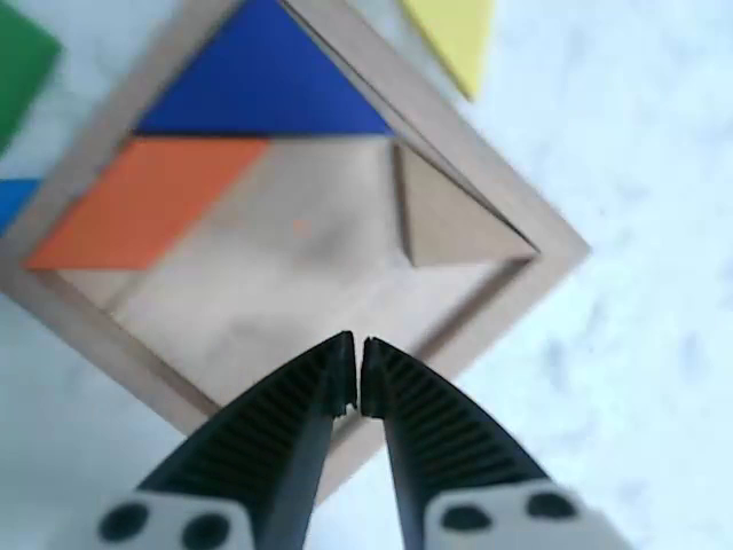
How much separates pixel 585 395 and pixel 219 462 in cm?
11.9

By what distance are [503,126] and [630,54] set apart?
1.44 inches

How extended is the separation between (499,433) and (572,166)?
0.084 m

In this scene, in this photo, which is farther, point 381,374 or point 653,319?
point 653,319

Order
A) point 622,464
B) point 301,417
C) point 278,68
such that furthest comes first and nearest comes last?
point 622,464 > point 278,68 > point 301,417

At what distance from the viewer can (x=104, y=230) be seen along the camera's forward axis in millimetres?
142

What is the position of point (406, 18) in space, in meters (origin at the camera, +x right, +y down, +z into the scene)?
(0.012, -0.064, 0.134)

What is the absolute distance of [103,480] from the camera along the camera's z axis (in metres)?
0.174

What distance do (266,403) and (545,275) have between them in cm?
8.4

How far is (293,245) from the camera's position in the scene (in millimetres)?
150

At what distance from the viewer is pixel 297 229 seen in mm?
148

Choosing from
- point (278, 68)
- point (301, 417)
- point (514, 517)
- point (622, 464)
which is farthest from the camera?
point (622, 464)

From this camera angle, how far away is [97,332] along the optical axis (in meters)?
0.148

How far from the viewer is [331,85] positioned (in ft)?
0.427

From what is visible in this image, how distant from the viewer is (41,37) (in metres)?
0.130

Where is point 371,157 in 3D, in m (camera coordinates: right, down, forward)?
(0.003, -0.030, 0.141)

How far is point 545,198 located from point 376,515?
115 mm

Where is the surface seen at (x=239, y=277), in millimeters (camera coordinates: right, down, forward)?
(-35, 3, 154)

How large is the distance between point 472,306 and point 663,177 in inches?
2.48

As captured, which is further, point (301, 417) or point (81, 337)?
point (81, 337)

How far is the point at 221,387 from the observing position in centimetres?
16.3

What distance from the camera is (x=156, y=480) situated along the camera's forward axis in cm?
8.1
